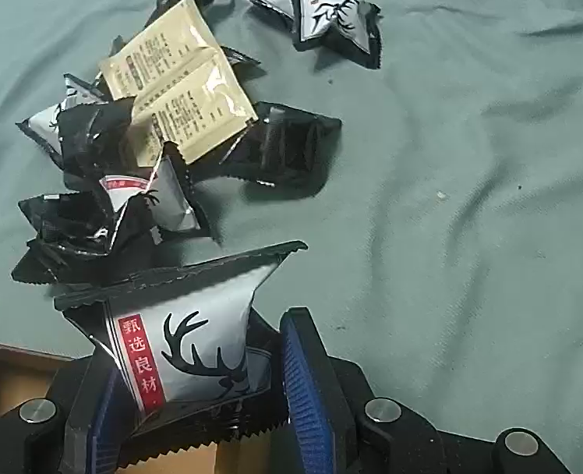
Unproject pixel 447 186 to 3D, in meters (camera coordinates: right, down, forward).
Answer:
(0.083, -0.025, 0.244)

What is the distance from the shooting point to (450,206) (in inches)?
9.41

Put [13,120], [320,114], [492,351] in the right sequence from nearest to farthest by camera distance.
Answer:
[492,351] → [320,114] → [13,120]

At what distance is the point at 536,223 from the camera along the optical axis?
0.746ft

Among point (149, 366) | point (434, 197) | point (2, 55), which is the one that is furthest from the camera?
point (2, 55)

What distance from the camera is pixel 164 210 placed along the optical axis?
234mm

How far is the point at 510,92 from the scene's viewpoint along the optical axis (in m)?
0.262

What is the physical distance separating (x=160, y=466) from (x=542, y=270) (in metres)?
0.207

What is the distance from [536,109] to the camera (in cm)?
25.4

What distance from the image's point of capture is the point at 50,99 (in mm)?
320

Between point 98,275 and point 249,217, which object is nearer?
point 98,275

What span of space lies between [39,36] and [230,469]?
0.395 m

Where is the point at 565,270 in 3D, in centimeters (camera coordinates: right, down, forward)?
(14.0, 1.9, 21.5)

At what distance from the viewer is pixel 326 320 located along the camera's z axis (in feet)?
0.744

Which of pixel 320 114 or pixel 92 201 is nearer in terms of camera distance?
pixel 92 201

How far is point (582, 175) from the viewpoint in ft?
0.764

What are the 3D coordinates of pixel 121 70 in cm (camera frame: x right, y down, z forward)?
(-10.4, -10.4, 27.4)

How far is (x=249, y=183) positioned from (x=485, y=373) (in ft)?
0.520

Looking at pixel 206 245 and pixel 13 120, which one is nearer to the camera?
pixel 206 245

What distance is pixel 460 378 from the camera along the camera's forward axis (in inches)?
8.07

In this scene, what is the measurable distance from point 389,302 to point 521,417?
8.6 centimetres

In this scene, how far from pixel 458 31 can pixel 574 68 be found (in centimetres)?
8.4

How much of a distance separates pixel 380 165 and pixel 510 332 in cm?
11.1
